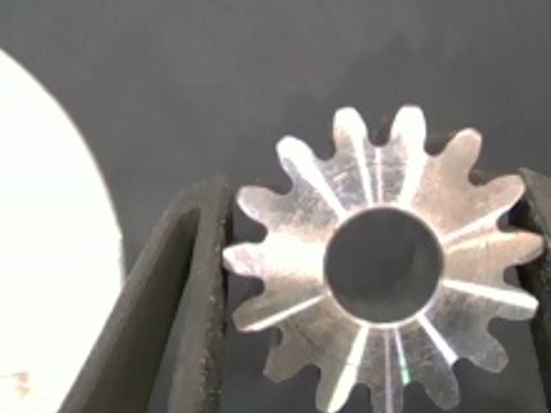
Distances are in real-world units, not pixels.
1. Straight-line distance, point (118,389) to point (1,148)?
11.1 cm
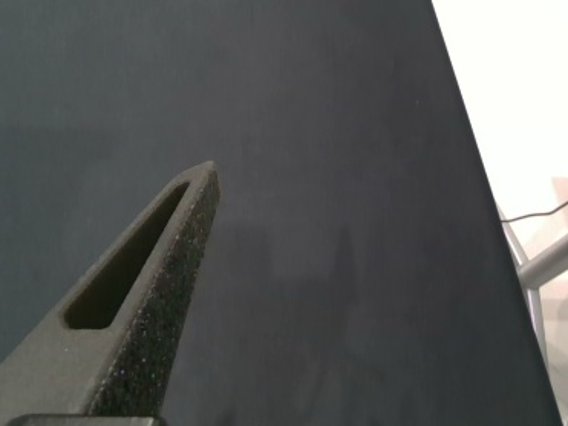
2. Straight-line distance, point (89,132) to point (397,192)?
25.9 cm
